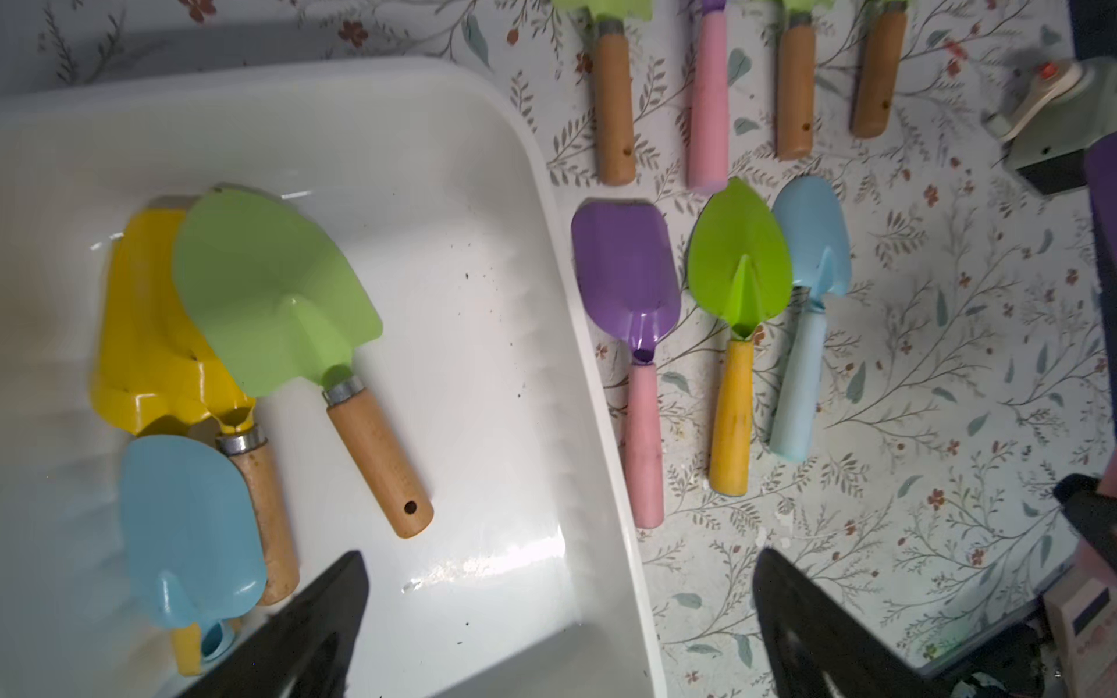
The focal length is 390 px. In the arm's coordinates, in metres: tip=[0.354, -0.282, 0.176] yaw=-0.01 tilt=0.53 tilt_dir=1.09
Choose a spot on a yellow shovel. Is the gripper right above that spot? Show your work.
Yellow shovel: at (146, 338)
Spot straight below the gripper: (495, 435)
Offset right in the picture: about -0.158 m
Offset up in the picture: about 0.055 m
Picture right, in the arm's axes = (cos(yaw), sin(yaw)) = (cos(-0.01), sin(-0.01)) = (1.000, -0.010)
Picture up, in the arm's axes = (-sin(yaw), cos(yaw)) = (0.010, 1.000)
Move = offset right * picture right + offset up * picture up = -0.158 * (1.000, -0.010) + 0.055 * (0.010, 1.000) = (-0.157, 0.057) m
New position = tip + move = (0.354, -0.282) + (-0.157, 0.057) = (0.197, -0.225) m
Distance to move = sqrt((-0.157)^2 + 0.057^2) = 0.167 m
Lined up (within 0.02 m)? 0.167 >= 0.02, so no
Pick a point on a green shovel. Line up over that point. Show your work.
Green shovel: at (277, 284)
Spot straight below the gripper: (495, 435)
Offset right in the picture: about -0.108 m
Offset up in the picture: about 0.081 m
Picture right, in the arm's axes = (cos(yaw), sin(yaw)) = (cos(-0.01), sin(-0.01)) = (1.000, -0.010)
Picture up, in the arm's axes = (-sin(yaw), cos(yaw)) = (0.010, 1.000)
Move = offset right * picture right + offset up * picture up = -0.108 * (1.000, -0.010) + 0.081 * (0.010, 1.000) = (-0.107, 0.082) m
New position = tip + move = (0.354, -0.282) + (-0.107, 0.082) = (0.247, -0.200) m
Distance to move = sqrt((-0.107)^2 + 0.082^2) = 0.135 m
Lined up to begin with (within 0.02 m)? 0.135 >= 0.02, so no
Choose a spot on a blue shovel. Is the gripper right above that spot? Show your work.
Blue shovel: at (187, 531)
Spot straight below the gripper: (495, 435)
Offset right in the picture: about -0.140 m
Offset up in the picture: about -0.024 m
Picture right, in the arm's axes = (cos(yaw), sin(yaw)) = (cos(-0.01), sin(-0.01)) = (1.000, -0.010)
Picture up, in the arm's axes = (-sin(yaw), cos(yaw)) = (0.010, 1.000)
Move = offset right * picture right + offset up * picture up = -0.140 * (1.000, -0.010) + (-0.024) * (0.010, 1.000) = (-0.140, -0.023) m
New position = tip + move = (0.354, -0.282) + (-0.140, -0.023) = (0.214, -0.305) m
Distance to move = sqrt((-0.140)^2 + (-0.023)^2) = 0.142 m
Lined up (within 0.02 m)? 0.142 >= 0.02, so no
